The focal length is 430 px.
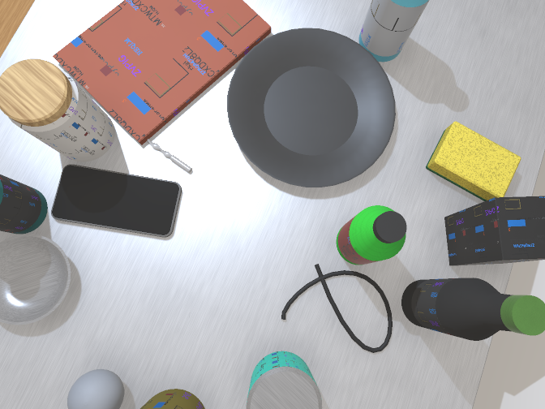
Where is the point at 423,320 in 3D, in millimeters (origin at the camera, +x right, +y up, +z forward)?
(171, -130, 471)

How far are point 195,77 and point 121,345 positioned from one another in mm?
350

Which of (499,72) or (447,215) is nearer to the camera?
(447,215)

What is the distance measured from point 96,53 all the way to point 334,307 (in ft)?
1.487

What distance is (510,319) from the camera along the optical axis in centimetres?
31.5

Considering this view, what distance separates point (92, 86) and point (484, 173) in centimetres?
52.2

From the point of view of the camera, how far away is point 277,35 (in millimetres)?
584

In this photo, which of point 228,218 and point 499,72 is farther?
point 499,72

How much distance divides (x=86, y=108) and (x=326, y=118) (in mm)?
292

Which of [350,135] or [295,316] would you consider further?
[350,135]

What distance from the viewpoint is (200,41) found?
0.590m

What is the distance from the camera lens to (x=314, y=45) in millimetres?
590

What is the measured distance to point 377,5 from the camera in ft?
1.672

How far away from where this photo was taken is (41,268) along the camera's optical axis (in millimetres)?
542

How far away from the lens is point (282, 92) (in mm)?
587

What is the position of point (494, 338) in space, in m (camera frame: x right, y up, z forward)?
(0.437, -0.265, 0.811)

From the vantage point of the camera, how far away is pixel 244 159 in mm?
573
